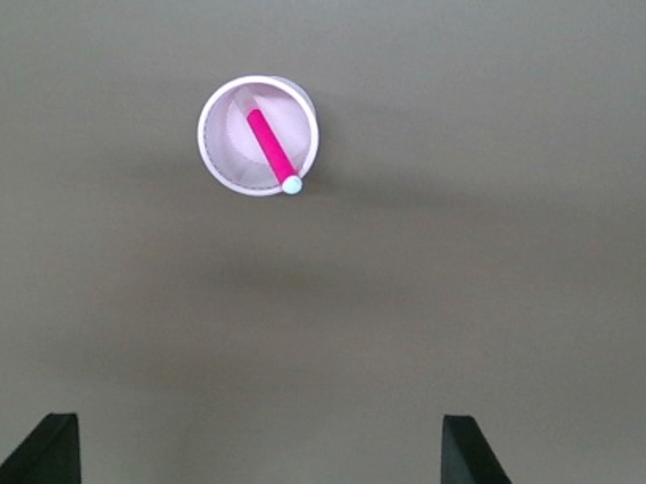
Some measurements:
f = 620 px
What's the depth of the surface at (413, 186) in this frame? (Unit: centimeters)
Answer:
~57 centimeters
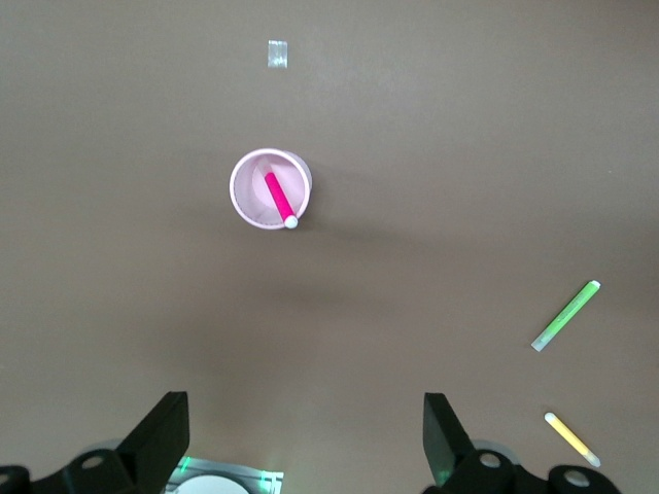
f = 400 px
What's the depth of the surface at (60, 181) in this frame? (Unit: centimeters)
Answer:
~55 centimeters
